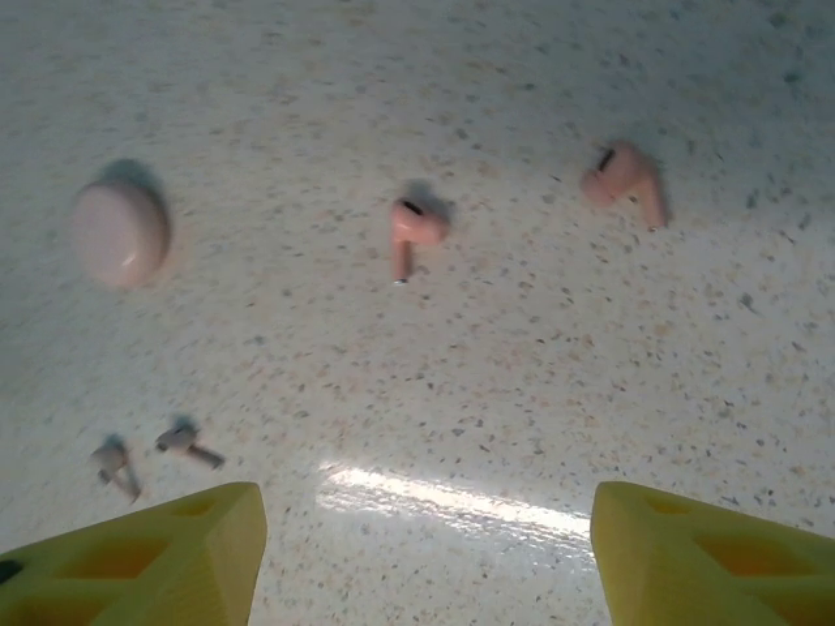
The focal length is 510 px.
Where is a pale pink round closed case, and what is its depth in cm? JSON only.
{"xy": [116, 231], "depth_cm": 22.4}
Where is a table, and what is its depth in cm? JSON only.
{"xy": [523, 391], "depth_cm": 19.1}
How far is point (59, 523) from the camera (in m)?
0.29
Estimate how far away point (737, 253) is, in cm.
16.2
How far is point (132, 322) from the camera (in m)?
0.25
